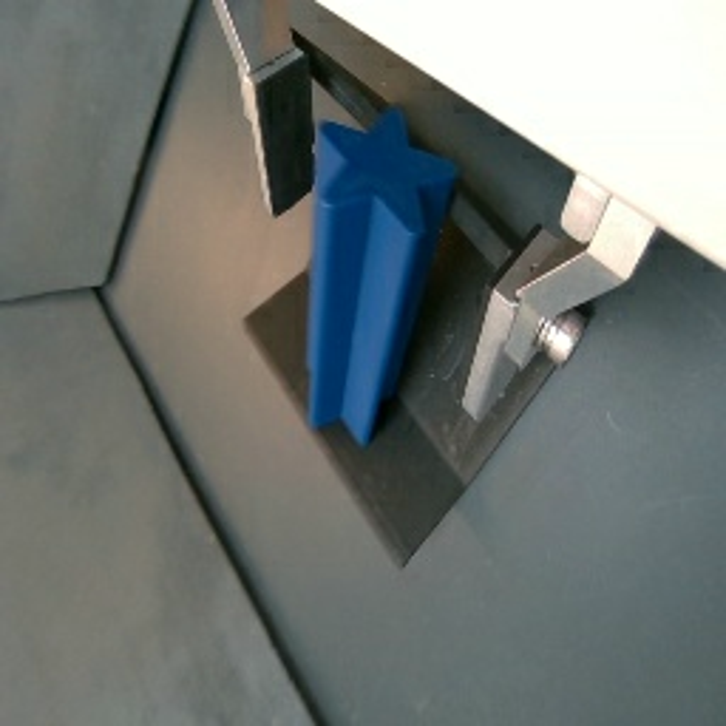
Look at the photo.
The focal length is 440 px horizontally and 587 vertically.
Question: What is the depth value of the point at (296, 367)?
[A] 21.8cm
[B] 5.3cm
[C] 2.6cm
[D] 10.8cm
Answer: [A] 21.8cm

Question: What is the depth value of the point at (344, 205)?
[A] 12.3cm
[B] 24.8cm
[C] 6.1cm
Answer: [A] 12.3cm

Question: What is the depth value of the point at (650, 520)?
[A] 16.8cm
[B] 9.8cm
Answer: [A] 16.8cm

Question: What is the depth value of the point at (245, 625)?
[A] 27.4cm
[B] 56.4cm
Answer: [A] 27.4cm

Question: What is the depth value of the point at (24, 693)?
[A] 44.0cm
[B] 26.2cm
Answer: [B] 26.2cm

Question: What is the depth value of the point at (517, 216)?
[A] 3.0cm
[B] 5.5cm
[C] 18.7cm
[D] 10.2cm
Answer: [C] 18.7cm

